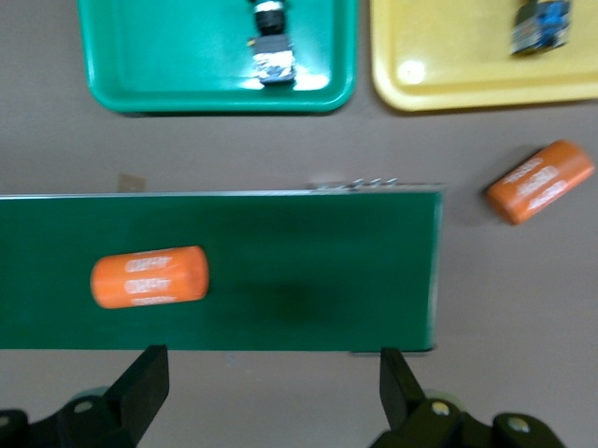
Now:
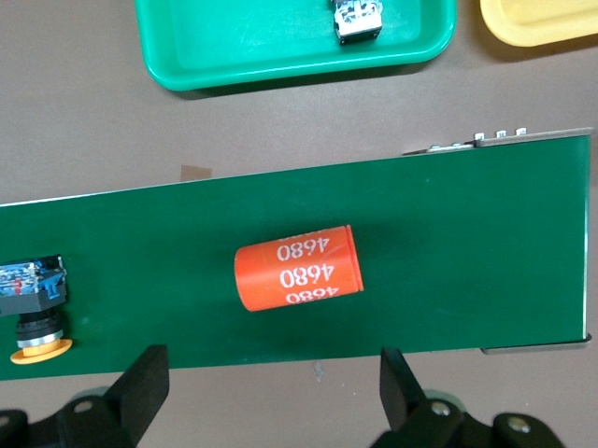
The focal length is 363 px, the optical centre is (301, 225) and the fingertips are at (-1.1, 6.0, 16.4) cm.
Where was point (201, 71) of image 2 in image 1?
[139, 95]
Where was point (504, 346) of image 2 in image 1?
[363, 352]
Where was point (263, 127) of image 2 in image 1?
[193, 148]
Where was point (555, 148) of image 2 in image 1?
[414, 200]
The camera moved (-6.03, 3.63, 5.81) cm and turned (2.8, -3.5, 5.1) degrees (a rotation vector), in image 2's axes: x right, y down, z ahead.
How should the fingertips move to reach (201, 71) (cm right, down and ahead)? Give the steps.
Match in image 1: (139, 95)
Lens distortion: small
Without the rotation = (139, 95) rotated by (-2.8, 3.5, -5.1) degrees = (157, 131)
Disparity in y = 131 - 71 = 60 px
Pixels from centre = 131 - 225 = -94 px
Depth = (focal length * move down - pixels from centre * move ahead) / disparity = (363 * 3.63 - (-94) * 5.81) / 60 = (1317.69 - (-546.14)) / 60 = 1863.83 / 60 = 31.1 cm
Right of the camera ≈ -8.7 cm
Down from the camera ≈ -13.4 cm
Offset = (right, down, depth) - fingertips = (-8.7, -13.4, 31.1) - (-1.1, 6.0, 16.4) = (-7.6, -19.4, 14.7) cm
If I closed now, would that point be between the fingertips? no
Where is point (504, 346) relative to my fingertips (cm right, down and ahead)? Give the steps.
Match in image 1: (363, 352)
Lens distortion: small
Without the rotation = (363, 352) rotated by (-2.8, 3.5, -5.1) degrees = (400, 367)
Disparity in x = 400 - 504 = -104 px
Pixels from centre = 400 - 301 = 99 px
Depth = (focal length * move right - pixels from centre * move ahead) / disparity = (363 * (-6.03) - 99 * 5.81) / (-104) = (-2188.89 - 575.19) / (-104) = -2764.08 / (-104) = 26.6 cm
Right of the camera ≈ 15.1 cm
Down from the camera ≈ 9.0 cm
Offset = (right, down, depth) - fingertips = (15.1, 9.0, 26.6) - (-1.1, 6.0, 16.4) = (16.2, 3.0, 10.2) cm
If I closed now, would that point be between the fingertips? no
